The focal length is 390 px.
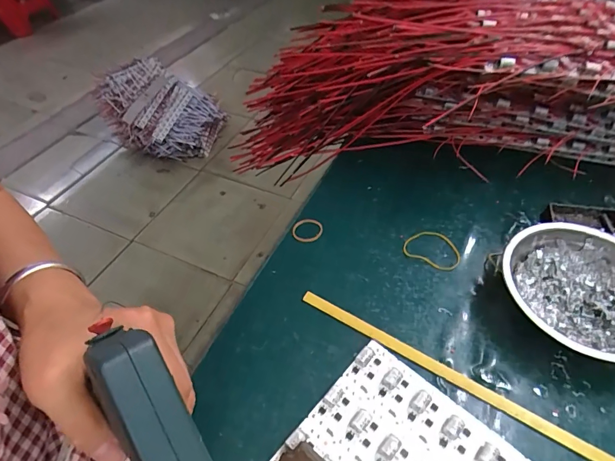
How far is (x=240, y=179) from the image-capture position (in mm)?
1514

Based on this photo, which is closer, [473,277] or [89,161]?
[473,277]

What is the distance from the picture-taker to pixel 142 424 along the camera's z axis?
171 millimetres

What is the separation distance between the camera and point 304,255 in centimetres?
38.1

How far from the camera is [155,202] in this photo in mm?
1568

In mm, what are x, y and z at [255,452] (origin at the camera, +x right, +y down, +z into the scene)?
(-36, 152, 270)

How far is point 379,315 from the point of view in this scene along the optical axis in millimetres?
340

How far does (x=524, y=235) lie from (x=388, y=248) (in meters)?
0.121

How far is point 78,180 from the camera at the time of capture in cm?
172.5

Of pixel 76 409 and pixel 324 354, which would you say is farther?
pixel 324 354

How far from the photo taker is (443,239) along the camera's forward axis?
390mm

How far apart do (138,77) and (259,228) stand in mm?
916

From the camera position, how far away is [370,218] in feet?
1.363

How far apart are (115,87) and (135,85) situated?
80mm

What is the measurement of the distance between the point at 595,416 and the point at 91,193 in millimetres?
1812

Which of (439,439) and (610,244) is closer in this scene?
(439,439)

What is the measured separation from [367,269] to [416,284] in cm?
4.6

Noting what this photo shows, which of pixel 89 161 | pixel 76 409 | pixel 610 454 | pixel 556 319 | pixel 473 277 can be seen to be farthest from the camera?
pixel 89 161

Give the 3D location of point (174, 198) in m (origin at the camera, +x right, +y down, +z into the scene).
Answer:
(-0.519, -0.124, 1.538)

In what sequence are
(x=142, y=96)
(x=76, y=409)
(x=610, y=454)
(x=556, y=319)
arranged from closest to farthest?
1. (x=76, y=409)
2. (x=610, y=454)
3. (x=556, y=319)
4. (x=142, y=96)

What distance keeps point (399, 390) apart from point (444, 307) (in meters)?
0.088

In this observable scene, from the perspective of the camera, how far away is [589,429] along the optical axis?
0.280 m

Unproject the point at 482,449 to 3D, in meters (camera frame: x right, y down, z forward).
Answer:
(0.119, 0.149, 0.267)
